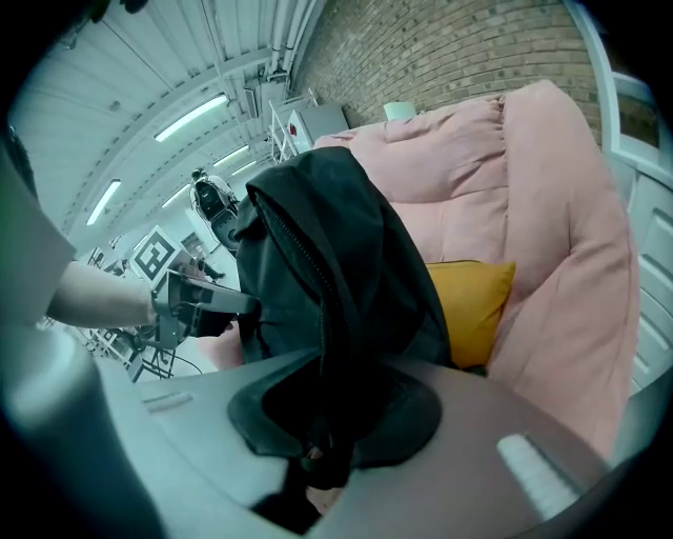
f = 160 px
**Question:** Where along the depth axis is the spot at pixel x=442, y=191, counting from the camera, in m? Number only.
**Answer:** 0.263

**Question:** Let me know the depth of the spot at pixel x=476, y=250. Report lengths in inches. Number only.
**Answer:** 8.6

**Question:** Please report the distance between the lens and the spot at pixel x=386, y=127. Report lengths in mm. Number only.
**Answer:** 281

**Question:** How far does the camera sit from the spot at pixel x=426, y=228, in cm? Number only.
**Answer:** 29.9

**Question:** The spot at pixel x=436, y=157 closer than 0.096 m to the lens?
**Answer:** no

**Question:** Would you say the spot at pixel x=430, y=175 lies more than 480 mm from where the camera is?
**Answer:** no

